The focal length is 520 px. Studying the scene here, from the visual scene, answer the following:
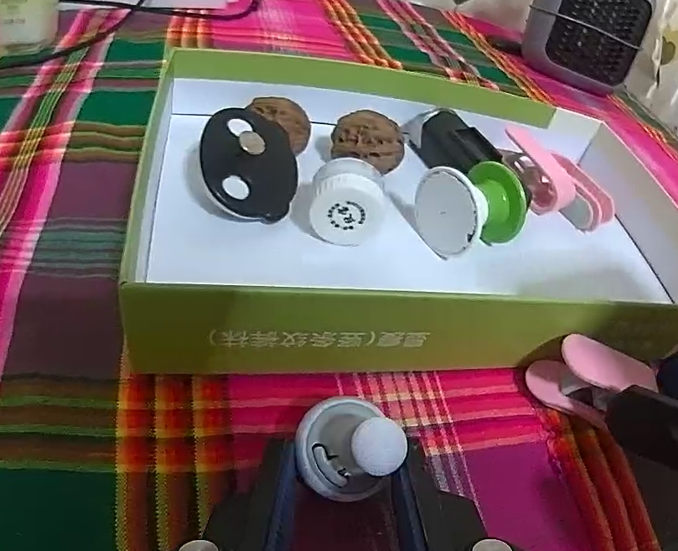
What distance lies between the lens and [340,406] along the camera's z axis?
12.2 centimetres

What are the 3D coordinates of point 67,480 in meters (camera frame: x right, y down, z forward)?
(-0.068, 0.049, 0.108)

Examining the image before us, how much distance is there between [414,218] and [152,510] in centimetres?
14.2

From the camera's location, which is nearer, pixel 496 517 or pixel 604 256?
pixel 496 517

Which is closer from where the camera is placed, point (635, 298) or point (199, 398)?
point (199, 398)

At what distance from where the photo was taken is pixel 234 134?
182 millimetres

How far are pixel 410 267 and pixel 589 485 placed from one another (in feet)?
0.324

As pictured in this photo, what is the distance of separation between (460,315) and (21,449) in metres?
0.122

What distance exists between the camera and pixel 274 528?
0.080 metres

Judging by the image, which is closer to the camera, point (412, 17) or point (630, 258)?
point (630, 258)

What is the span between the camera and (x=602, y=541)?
125 mm

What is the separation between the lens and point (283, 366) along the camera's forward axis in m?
0.139

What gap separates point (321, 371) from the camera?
0.144 metres

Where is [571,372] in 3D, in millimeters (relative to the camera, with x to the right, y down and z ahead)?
(70, 28, 142)

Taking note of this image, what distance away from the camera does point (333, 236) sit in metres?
0.183

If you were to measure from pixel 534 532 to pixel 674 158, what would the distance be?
1.331 feet

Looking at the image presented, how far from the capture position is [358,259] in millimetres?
185

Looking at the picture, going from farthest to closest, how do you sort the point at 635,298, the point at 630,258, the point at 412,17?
the point at 412,17 > the point at 630,258 > the point at 635,298

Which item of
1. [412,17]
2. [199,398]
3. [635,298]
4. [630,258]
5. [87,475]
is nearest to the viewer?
[87,475]

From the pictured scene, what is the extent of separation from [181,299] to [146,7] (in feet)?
1.087

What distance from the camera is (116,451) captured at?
0.383 feet

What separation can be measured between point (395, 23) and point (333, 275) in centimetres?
34.1

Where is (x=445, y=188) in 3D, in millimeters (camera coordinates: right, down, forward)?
(38, -32, 183)
